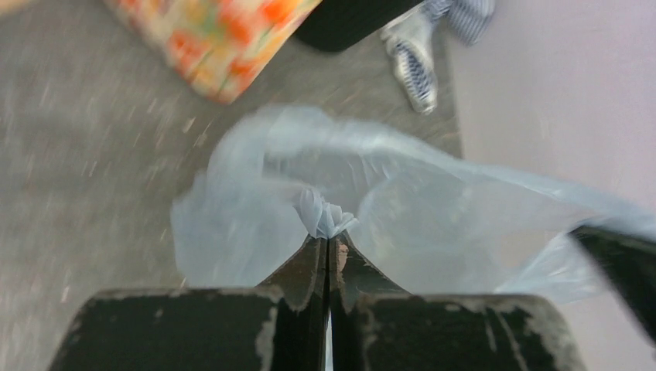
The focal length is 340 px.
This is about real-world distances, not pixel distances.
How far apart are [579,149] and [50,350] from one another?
0.83 metres

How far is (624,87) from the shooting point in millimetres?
561

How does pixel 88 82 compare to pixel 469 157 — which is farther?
pixel 469 157

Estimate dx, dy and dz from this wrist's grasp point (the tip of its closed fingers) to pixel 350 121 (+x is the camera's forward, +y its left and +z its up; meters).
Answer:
(0.466, -0.034, 0.138)

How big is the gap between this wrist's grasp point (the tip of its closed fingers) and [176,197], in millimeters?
340

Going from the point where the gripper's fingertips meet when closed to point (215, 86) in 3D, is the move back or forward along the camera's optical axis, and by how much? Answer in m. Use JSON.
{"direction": "forward", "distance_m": 0.241}

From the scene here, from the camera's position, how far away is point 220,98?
416mm

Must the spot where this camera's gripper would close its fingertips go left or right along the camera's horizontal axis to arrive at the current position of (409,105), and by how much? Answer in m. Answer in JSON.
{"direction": "right", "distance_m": 0.166}

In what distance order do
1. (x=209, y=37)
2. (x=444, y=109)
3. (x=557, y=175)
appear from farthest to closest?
(x=444, y=109) → (x=557, y=175) → (x=209, y=37)

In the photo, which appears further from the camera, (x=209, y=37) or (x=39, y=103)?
(x=39, y=103)

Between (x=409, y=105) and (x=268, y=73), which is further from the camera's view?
(x=409, y=105)

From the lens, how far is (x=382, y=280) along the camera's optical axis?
3.25 inches

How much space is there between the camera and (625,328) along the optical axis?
0.57 m

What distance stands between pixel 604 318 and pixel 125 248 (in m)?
0.78

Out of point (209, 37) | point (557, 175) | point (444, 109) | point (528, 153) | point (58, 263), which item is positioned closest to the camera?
point (209, 37)

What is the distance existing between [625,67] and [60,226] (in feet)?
2.78

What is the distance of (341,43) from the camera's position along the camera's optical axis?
517mm

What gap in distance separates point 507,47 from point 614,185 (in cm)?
35.3

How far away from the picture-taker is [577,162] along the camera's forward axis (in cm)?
62.1

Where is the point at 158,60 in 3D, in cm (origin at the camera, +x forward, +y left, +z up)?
(44.2, 23.3, 16.8)

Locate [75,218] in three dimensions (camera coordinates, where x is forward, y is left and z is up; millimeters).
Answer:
(363, 283, -35)

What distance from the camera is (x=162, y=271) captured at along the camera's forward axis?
399 millimetres

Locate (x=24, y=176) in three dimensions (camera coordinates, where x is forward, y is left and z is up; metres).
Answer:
(0.345, 0.323, 0.010)

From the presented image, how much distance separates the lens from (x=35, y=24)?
14.69 inches

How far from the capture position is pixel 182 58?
1.207ft

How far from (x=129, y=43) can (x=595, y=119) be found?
2.482ft

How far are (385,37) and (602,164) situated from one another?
46.8cm
